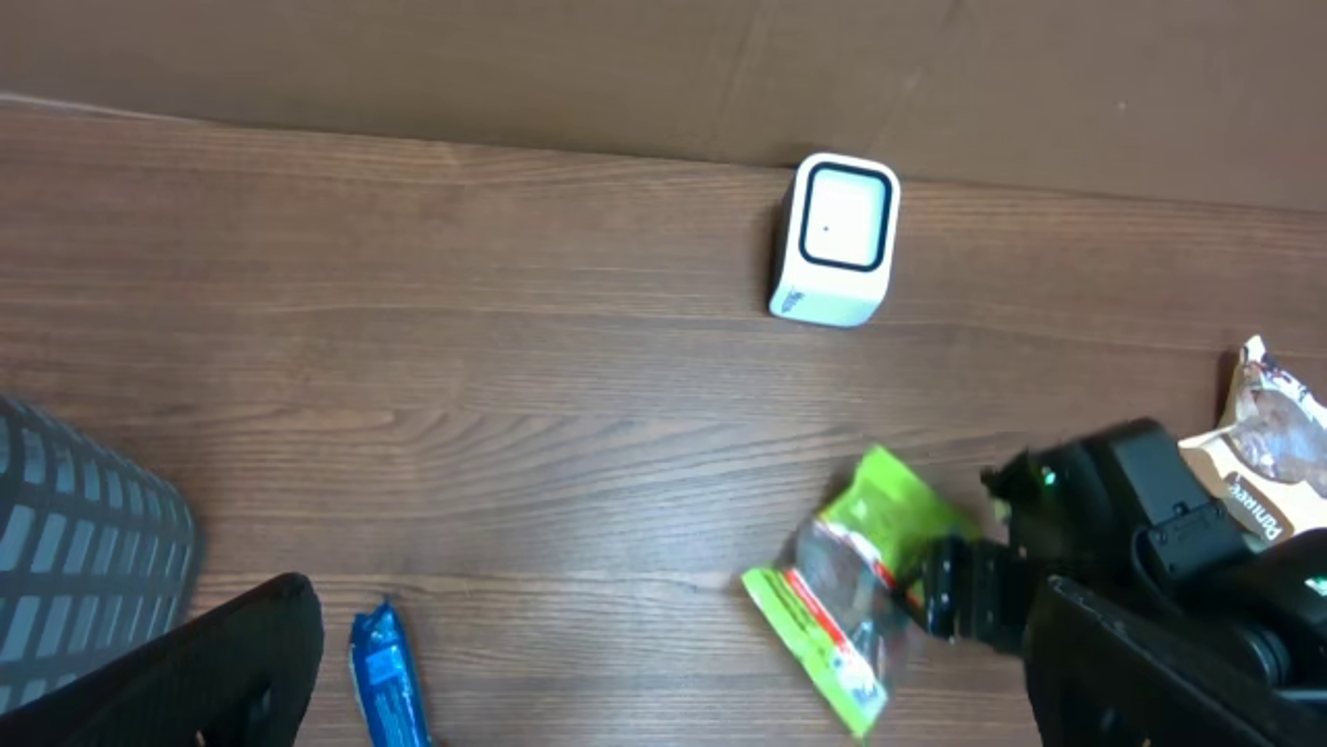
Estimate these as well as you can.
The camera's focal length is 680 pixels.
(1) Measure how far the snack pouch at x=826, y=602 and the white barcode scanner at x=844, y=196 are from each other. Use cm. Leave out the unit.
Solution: 32.1
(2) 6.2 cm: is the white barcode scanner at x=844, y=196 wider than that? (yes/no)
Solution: Yes.
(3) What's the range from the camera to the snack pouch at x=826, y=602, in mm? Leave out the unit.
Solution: 501
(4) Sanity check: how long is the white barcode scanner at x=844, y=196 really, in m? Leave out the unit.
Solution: 0.140
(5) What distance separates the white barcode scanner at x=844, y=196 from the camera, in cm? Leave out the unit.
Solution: 55.1
